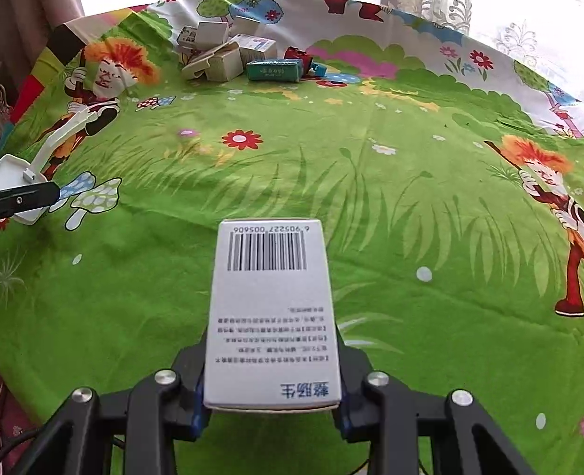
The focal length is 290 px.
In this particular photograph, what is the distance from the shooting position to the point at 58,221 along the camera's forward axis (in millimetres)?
187

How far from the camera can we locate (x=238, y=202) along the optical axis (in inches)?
7.73

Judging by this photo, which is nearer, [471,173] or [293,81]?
[471,173]

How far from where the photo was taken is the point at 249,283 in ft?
0.304

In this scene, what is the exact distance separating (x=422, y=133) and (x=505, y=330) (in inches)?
8.02

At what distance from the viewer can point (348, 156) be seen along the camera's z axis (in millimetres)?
229

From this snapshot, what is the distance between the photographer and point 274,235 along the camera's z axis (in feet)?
0.341

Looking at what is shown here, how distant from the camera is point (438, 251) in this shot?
0.167 m

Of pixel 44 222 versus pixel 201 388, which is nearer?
pixel 201 388

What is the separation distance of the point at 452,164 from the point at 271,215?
0.560ft

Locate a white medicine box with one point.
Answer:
(271, 312)

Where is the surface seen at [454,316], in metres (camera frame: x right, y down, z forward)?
(0.092, 0.043, 0.139)

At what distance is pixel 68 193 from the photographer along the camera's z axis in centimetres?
21.6

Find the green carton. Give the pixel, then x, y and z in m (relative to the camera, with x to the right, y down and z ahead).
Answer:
(274,70), at (-0.020, -0.219, 0.335)

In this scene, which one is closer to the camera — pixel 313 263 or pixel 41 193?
pixel 313 263

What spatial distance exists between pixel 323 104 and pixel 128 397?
0.312 m

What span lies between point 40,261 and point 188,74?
1.088 feet

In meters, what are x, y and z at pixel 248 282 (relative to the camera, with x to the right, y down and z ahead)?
(-0.014, 0.015, 0.093)

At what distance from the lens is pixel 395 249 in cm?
16.9
